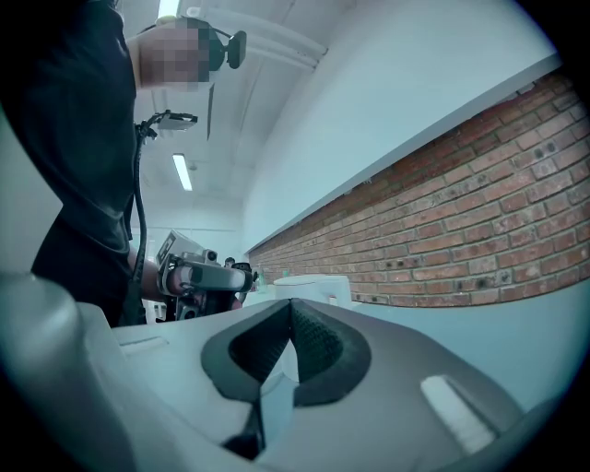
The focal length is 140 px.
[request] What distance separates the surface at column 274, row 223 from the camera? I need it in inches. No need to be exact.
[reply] 63 in
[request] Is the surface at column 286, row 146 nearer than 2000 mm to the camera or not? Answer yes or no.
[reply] yes
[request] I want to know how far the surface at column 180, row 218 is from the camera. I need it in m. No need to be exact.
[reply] 2.98 m
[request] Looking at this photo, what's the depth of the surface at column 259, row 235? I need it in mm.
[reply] 2146 mm
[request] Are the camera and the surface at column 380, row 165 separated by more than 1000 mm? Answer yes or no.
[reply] no
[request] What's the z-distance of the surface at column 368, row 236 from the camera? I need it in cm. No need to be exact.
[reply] 72 cm
